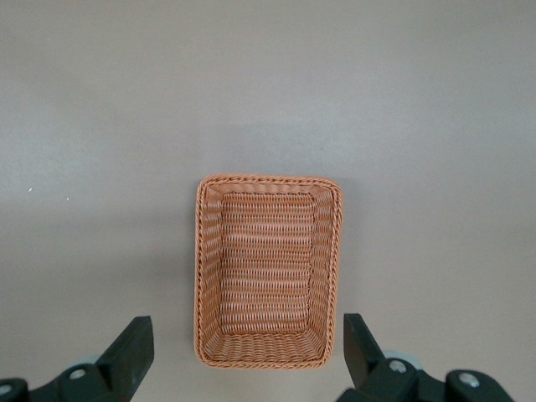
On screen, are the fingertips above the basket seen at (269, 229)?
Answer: No.
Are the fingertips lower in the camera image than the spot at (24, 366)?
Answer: No.
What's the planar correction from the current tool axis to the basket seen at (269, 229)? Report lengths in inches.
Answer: Go 0.5 inches right and 1.6 inches down.
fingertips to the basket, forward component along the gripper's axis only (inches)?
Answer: Still 17.1 inches.
